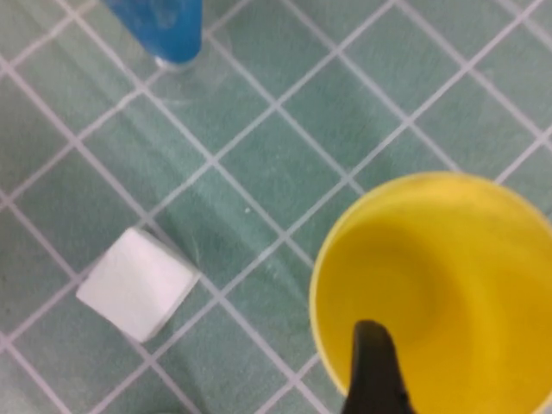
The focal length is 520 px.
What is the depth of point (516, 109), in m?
0.286
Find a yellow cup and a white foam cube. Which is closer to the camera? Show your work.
Yellow cup: pixel (409, 258), depth ≈ 25.2 cm
White foam cube: pixel (141, 280), depth ≈ 22.7 cm
Comparison: 22.7 < 25.2
Closer: white foam cube
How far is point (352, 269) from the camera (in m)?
0.254
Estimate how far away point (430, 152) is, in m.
0.280
